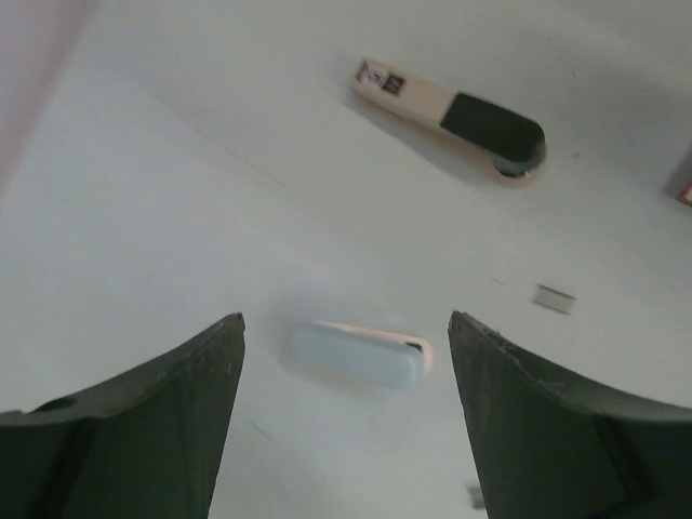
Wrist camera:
point x=203, y=105 vs point x=7, y=215 farther: Point x=7, y=215
larger camera distance point x=116, y=129 or point x=456, y=402: Point x=116, y=129
point x=203, y=105 distance from point x=116, y=129: 10.3 cm
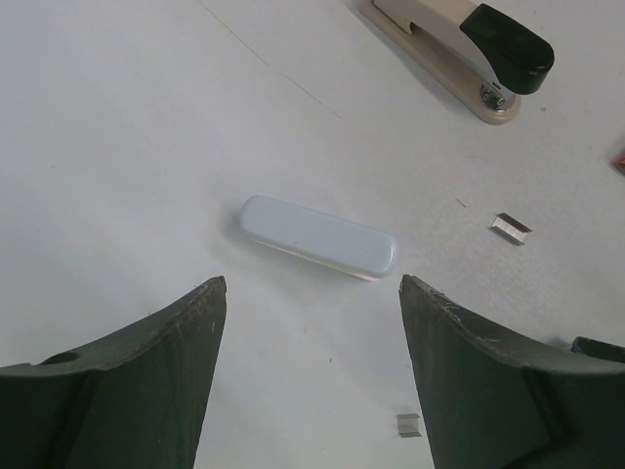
point x=85, y=242 vs point x=36, y=369 farther: Point x=85, y=242
point x=36, y=369 distance from point x=420, y=114: 29.2 cm
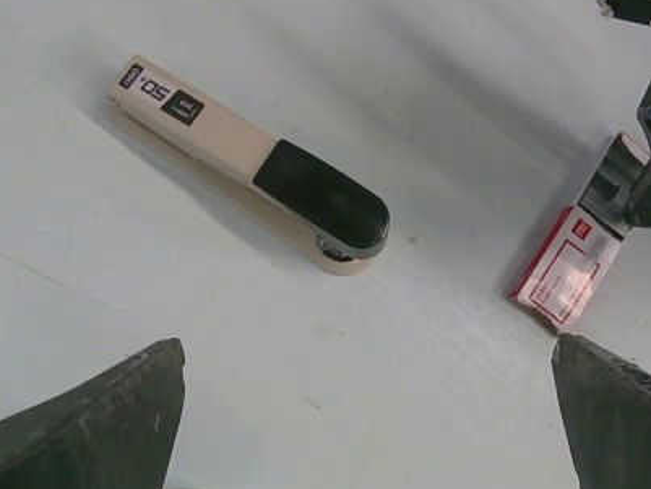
point x=413, y=299 distance from point x=520, y=470: 11.6 cm
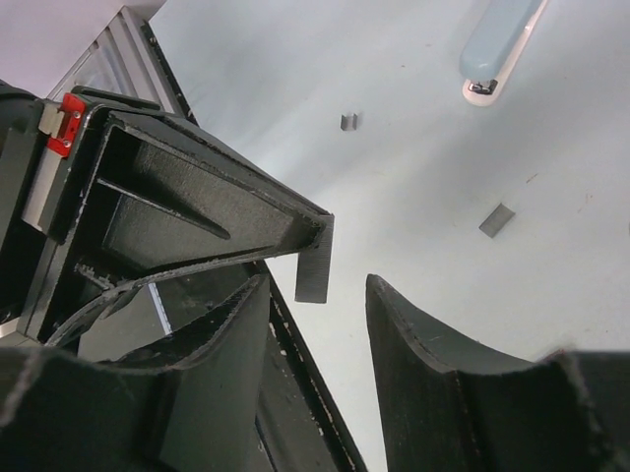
point x=486, y=184 distance from point x=188, y=263: 24.7 cm
